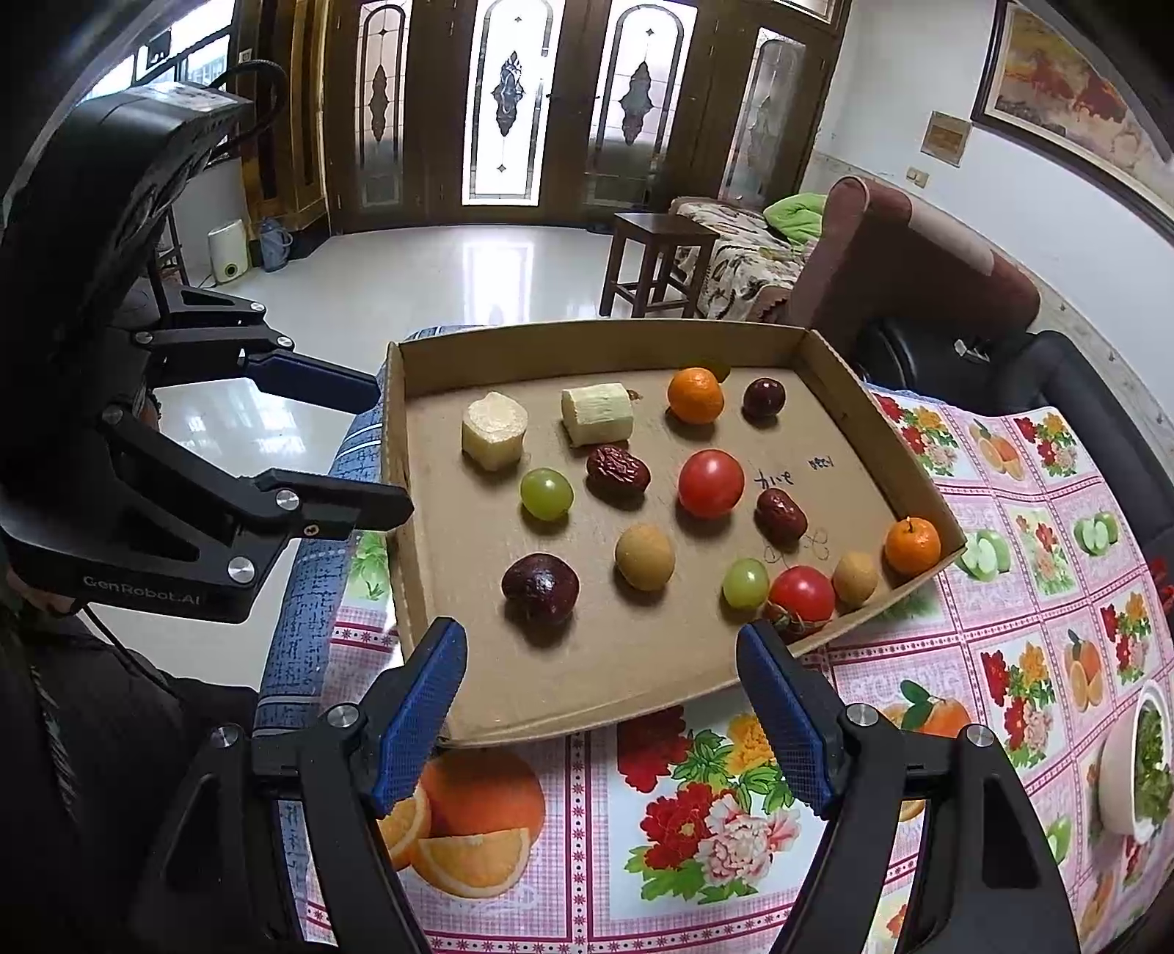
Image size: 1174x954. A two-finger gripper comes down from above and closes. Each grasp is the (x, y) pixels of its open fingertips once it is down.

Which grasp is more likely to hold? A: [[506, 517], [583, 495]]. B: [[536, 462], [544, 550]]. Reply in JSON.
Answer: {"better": "A", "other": "blocked"}

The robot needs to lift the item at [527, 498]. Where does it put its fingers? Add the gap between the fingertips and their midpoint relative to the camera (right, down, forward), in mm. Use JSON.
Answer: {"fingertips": [[497, 498], [594, 509]], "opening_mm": 46, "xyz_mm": [-25, -1, 211]}

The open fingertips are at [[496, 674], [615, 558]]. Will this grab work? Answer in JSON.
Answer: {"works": false, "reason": "blocked"}

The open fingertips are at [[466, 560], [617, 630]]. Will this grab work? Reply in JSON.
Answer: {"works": true}

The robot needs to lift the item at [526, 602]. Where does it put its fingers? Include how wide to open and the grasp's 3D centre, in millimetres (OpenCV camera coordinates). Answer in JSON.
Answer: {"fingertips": [[478, 587], [602, 605]], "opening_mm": 52, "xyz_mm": [-24, 38, 183]}

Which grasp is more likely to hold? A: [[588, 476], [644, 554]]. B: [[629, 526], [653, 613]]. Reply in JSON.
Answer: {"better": "B", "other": "finger_hits_object"}

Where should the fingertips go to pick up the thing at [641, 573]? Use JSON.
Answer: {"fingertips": [[591, 542], [686, 594]]}

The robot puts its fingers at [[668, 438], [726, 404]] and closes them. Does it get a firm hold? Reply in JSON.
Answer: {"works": true}

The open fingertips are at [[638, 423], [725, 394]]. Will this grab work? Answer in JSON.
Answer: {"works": true}

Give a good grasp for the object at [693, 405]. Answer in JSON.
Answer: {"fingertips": [[653, 382], [712, 447]]}

